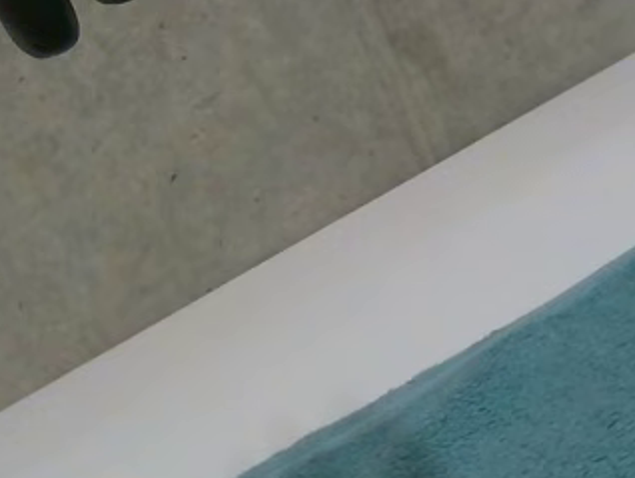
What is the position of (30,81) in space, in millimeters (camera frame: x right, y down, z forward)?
(-221, -122, 610)

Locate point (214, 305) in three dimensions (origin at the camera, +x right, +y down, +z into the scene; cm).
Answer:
(-8.3, 5.3, 64.4)

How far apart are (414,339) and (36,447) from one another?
28.0 cm

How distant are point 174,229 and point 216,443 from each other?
25.9 centimetres

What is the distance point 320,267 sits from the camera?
610 mm

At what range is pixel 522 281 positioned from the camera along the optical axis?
1.480 ft

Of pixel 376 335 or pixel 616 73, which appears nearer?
pixel 376 335

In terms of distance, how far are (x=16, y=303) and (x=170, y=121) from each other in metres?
0.190

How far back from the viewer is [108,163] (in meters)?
0.636

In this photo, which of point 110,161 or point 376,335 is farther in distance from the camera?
point 110,161

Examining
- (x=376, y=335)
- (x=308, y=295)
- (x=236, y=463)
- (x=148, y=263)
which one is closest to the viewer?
(x=236, y=463)

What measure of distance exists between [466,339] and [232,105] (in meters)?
0.322

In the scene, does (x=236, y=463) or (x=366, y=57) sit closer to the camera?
(x=236, y=463)

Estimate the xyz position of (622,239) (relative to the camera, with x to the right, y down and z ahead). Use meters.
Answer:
(0.174, 0.000, 0.441)

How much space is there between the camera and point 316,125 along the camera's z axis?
0.675 meters

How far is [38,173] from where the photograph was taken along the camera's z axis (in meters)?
0.624

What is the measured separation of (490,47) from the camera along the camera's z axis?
70.5 centimetres

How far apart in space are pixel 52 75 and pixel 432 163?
329 mm

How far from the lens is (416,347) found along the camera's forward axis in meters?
0.436

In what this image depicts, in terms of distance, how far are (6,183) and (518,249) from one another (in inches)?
15.50

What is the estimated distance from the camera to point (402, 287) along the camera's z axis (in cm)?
51.2

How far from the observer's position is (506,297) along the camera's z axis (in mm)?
443

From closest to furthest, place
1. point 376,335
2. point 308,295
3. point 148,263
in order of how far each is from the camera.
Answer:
point 376,335
point 308,295
point 148,263
